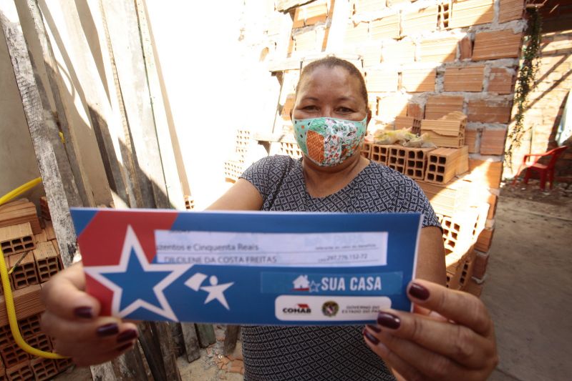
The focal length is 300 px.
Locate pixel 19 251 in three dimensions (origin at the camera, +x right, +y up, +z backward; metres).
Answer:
(-2.22, -0.51, -2.47)

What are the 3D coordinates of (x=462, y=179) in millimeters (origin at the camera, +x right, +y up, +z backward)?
(1547, 94, -2611)

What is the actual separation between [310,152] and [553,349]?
3.09m

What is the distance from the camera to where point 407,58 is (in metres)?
2.84

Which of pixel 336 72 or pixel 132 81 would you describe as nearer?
pixel 336 72

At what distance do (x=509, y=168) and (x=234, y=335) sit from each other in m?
7.76

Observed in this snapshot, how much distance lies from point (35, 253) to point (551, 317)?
4.91 m

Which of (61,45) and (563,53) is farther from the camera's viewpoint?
(563,53)

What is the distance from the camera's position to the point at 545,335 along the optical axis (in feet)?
9.27

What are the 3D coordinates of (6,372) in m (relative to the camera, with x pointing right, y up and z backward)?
(-2.29, -1.49, -2.43)

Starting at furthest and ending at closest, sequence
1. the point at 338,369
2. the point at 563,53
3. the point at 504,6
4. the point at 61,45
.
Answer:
the point at 563,53 → the point at 61,45 → the point at 504,6 → the point at 338,369

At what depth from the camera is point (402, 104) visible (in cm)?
296

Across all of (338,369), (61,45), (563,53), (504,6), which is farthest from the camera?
(563,53)

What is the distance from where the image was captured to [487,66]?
7.99 feet

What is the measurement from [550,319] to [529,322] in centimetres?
23

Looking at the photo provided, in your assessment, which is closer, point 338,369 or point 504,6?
point 338,369

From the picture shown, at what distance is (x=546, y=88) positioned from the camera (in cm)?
678

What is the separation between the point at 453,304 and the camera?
2.12 ft

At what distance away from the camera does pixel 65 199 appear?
1991 millimetres

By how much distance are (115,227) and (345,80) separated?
103cm

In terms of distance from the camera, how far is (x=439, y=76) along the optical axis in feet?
8.84

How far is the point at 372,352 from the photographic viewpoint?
1149 mm

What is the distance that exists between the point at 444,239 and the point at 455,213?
0.25 meters
